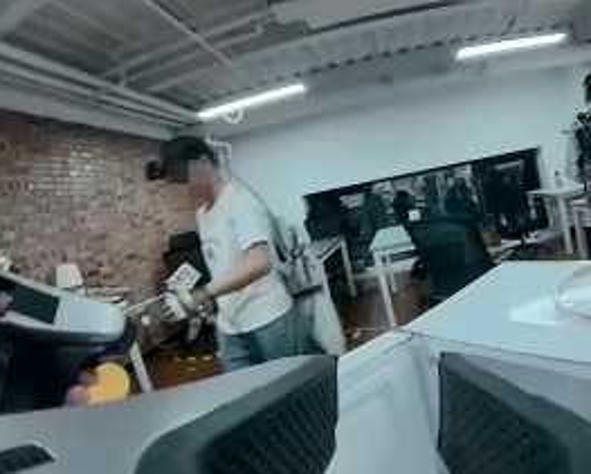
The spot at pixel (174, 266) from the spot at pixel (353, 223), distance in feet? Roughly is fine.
Approx. 7 feet
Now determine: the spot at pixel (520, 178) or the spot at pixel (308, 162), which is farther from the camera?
The spot at pixel (308, 162)
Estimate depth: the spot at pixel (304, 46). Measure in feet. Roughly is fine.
Approx. 10 feet
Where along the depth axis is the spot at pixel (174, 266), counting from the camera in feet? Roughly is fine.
Approx. 13 feet
